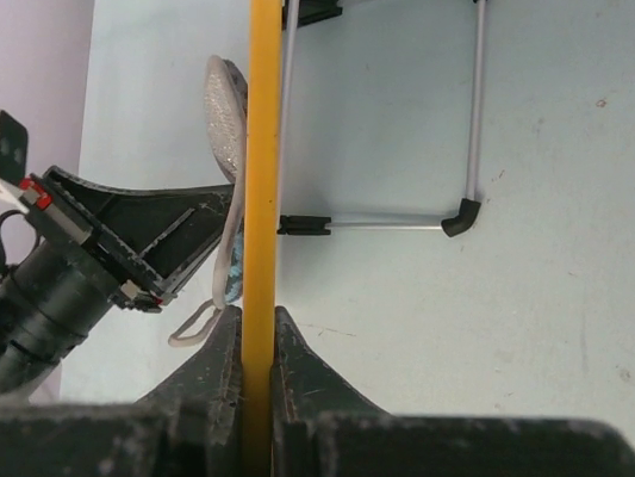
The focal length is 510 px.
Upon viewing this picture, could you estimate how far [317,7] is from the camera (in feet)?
1.226

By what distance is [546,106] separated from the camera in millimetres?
291

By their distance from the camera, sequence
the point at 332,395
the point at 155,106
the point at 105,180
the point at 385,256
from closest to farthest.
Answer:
the point at 332,395
the point at 385,256
the point at 155,106
the point at 105,180

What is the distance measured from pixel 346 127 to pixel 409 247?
0.096 meters

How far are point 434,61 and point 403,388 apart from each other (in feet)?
0.666

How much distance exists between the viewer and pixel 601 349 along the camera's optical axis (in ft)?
0.879

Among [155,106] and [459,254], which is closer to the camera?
[459,254]

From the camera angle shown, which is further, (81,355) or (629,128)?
(81,355)

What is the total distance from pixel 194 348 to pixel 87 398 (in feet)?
0.633

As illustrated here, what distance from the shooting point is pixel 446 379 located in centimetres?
31.1

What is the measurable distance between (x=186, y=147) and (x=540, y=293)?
32.0cm

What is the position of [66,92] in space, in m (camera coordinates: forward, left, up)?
(0.639, 0.327, 0.191)

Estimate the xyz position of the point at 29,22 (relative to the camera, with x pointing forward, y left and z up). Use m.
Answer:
(0.597, 0.353, 0.266)

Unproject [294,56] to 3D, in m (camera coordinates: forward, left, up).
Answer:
(0.388, 0.018, 0.135)

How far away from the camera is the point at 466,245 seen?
1.017ft

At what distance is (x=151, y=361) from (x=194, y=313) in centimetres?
8.8

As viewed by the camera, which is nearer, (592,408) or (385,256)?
(592,408)

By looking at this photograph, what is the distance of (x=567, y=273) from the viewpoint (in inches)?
10.99

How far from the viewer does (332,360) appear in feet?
1.170

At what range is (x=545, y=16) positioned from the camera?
295mm

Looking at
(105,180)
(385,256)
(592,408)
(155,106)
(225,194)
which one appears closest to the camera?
(592,408)

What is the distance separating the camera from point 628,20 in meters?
0.273

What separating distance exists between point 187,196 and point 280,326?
20.3cm
